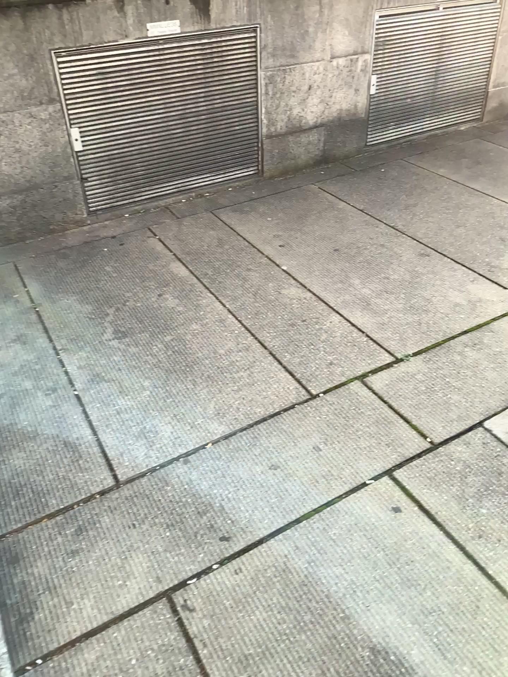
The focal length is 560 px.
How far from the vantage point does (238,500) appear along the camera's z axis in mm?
1703

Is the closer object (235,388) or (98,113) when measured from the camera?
(235,388)

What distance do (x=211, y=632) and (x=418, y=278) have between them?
186 cm

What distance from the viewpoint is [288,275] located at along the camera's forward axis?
274 cm

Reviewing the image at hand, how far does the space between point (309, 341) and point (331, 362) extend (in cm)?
16

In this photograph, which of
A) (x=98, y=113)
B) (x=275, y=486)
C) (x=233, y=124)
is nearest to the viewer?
(x=275, y=486)

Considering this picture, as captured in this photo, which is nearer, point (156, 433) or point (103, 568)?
point (103, 568)

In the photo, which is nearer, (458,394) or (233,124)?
(458,394)

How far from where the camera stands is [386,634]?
4.49 feet

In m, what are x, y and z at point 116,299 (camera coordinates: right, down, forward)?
(-0.64, -0.15, 2.63)

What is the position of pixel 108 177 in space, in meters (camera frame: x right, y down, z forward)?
(-0.84, -0.89, 3.25)

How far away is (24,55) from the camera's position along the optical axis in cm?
272

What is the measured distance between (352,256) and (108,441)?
1583mm

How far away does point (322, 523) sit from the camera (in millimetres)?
1621

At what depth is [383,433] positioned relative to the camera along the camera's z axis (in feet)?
6.20

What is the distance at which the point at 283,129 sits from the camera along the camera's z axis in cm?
368

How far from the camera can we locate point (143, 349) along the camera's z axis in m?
2.31

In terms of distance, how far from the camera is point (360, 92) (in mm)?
3836

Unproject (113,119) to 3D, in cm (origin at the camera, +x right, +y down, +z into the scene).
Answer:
(-77, -117, 310)

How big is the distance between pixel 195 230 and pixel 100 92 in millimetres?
872

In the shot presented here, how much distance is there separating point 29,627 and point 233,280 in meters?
1.70

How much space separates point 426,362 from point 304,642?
1.15 meters

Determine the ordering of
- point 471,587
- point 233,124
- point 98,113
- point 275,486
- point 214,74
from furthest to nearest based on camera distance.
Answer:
point 233,124
point 214,74
point 98,113
point 275,486
point 471,587
